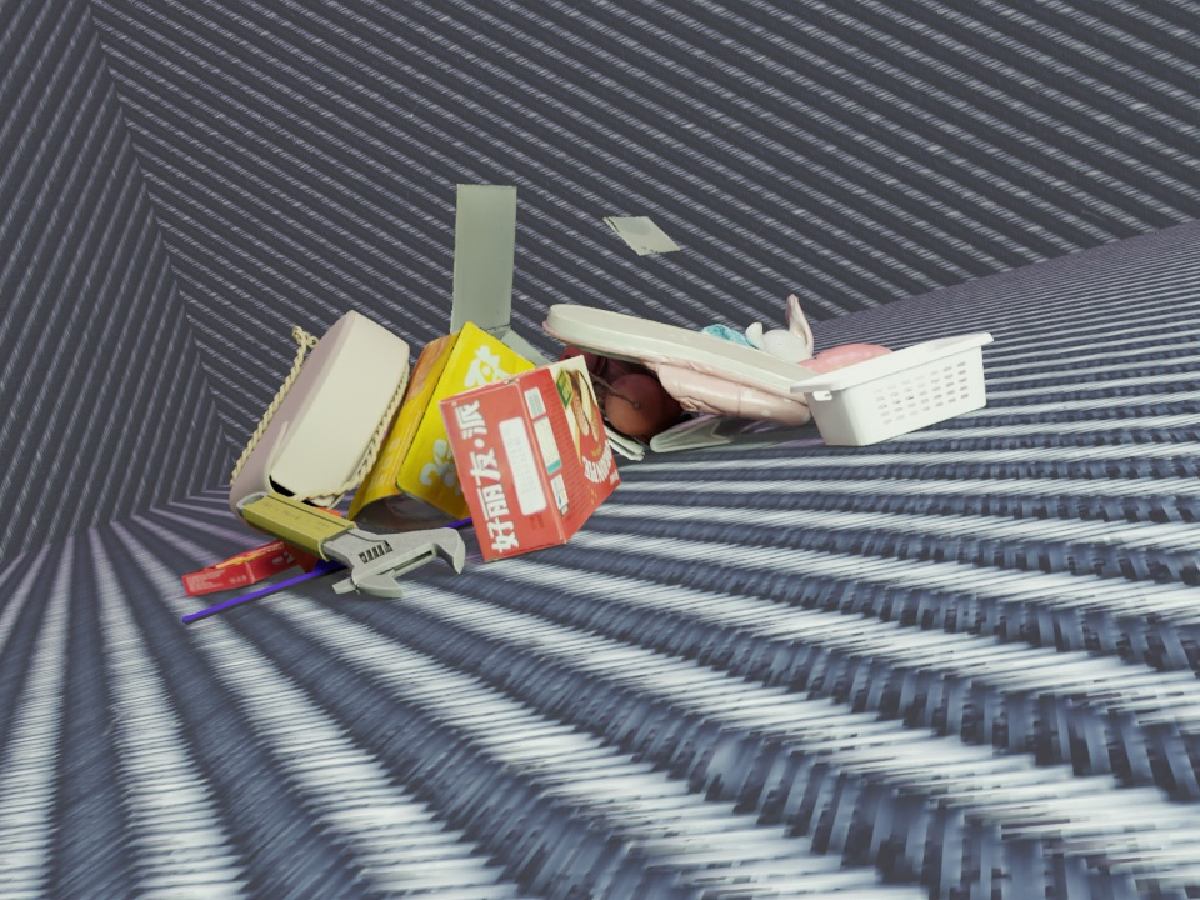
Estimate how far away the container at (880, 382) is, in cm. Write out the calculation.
Edge pixels: (803, 399), (993, 338)
Physical size ≈ 14.2 cm
Size in pixels = √((993 - 803)² + (399 - 338)²) = 200 px
Focal length ≈ 1150 px
Distance = focal length × physical size / size in pixels = 1150 × 14.2 / 200 = 81.7 cm
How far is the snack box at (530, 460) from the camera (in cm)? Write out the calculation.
Edge pixels: (509, 378), (560, 545)
Physical size ≈ 12.9 cm
Size in pixels = √((560 - 509)² + (545 - 378)²) = 175 px
Distance = focal length × physical size / size in pixels = 1150 × 12.9 / 175 = 84.8 cm
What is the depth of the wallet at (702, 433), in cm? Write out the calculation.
Edge pixels: (652, 438), (755, 423)
Physical size ≈ 9.8 cm
Size in pixels = √((755 - 652)² + (438 - 423)²) = 104 px
Distance = focal length × physical size / size in pixels = 1150 × 9.8 / 104 = 108.4 cm
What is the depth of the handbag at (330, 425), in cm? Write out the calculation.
Edge pixels: (232, 511), (409, 347)
Physical size ≈ 22.6 cm
Size in pixels = √((409 - 232)² + (511 - 347)²) = 241 px
Distance = focal length × physical size / size in pixels = 1150 × 22.6 / 241 = 107.8 cm
